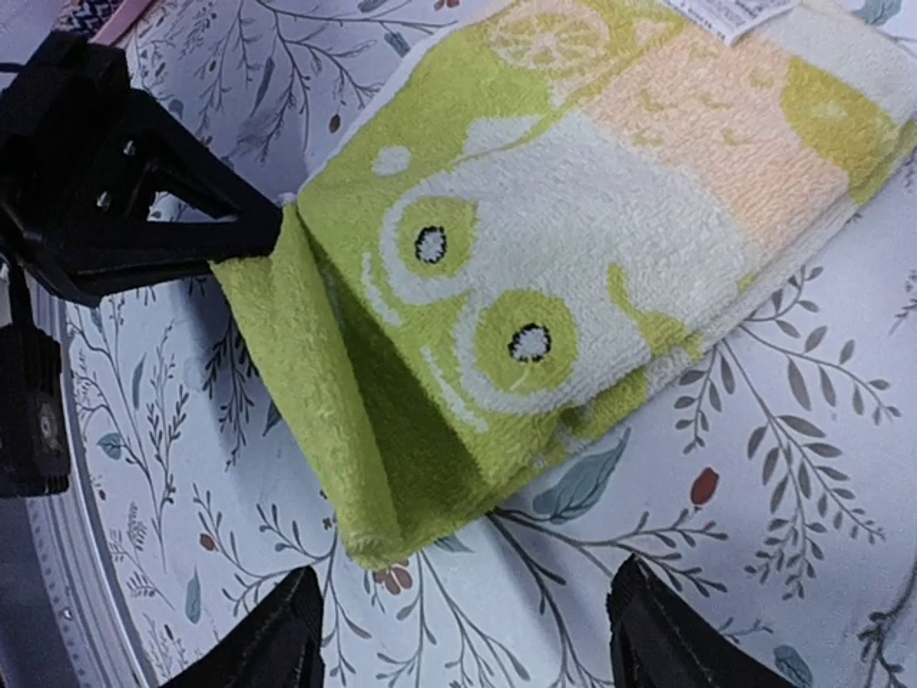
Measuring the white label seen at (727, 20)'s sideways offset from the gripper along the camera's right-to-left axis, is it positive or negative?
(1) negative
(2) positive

(1) negative

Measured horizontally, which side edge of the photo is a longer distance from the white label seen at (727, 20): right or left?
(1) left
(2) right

(1) left

